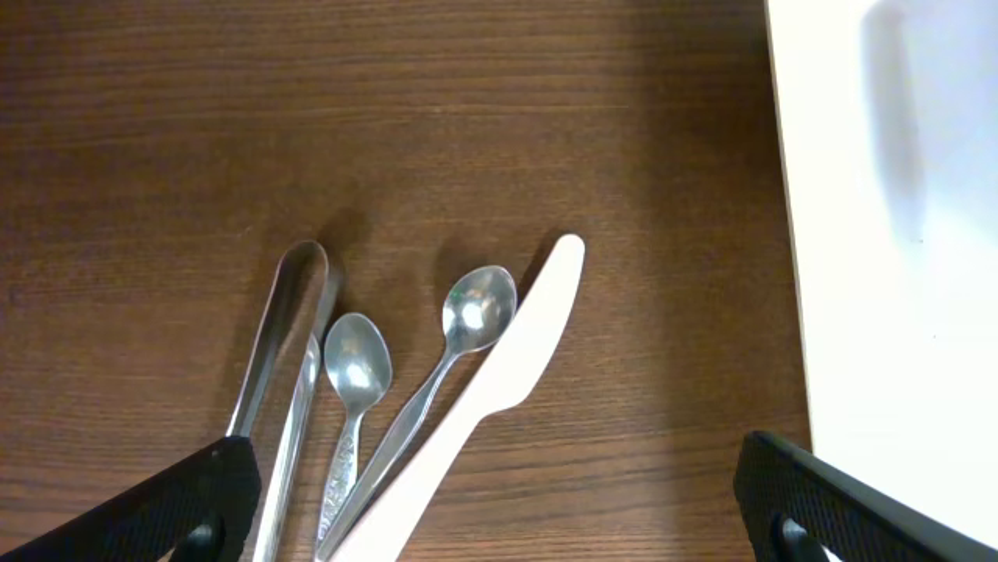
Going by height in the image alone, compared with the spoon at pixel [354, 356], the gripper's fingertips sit lower.
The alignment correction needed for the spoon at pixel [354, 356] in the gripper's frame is 5.5 cm to the left and 3.9 cm down.
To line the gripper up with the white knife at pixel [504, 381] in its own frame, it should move 0.3 cm to the right and 5.6 cm down.
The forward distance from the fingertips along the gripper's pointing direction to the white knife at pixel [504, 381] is 9.8 cm.
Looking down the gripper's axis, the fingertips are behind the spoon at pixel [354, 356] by 9.2 cm.
